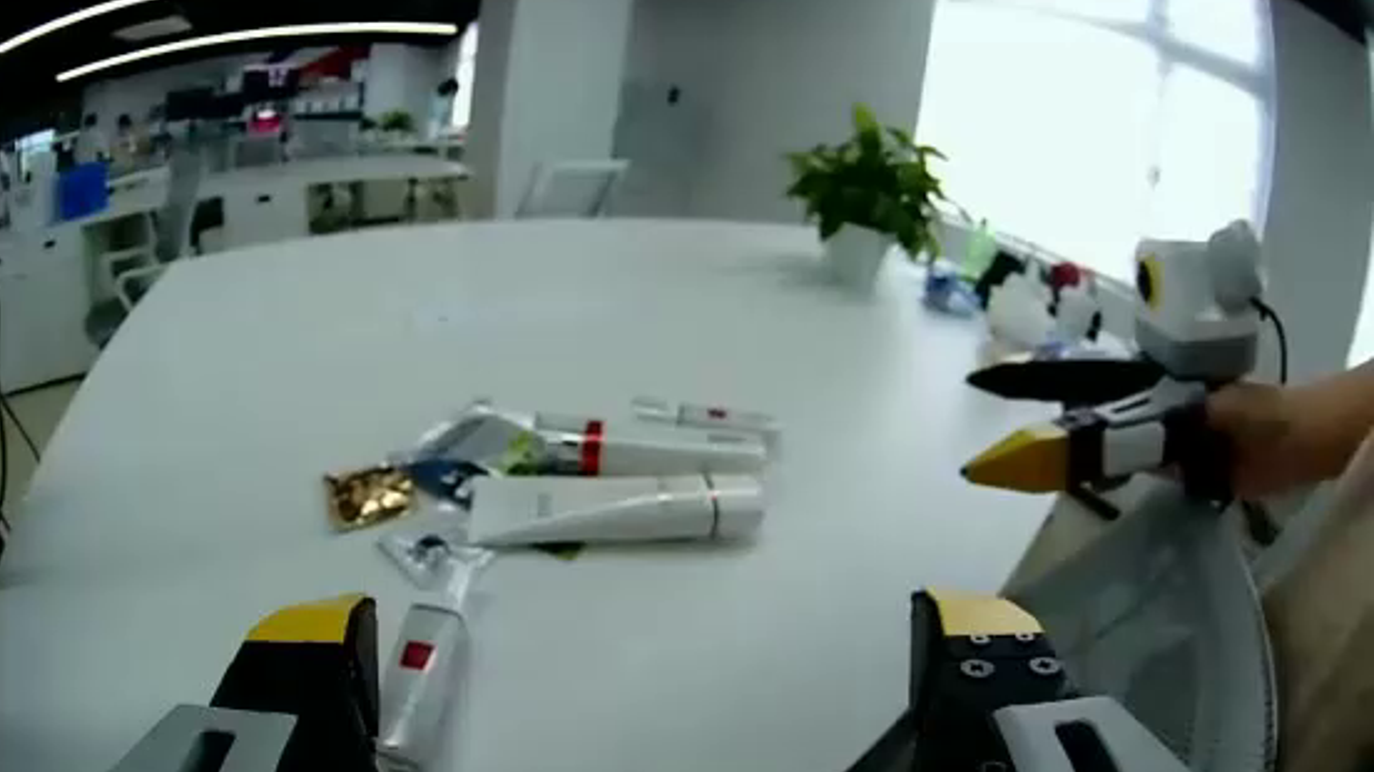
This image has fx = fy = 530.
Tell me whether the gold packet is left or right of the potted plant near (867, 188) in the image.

Left

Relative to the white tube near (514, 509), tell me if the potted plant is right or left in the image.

Right

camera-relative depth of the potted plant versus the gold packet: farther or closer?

Farther

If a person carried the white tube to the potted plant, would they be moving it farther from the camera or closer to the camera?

Farther

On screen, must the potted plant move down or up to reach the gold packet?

Down

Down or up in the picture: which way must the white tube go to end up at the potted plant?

Up

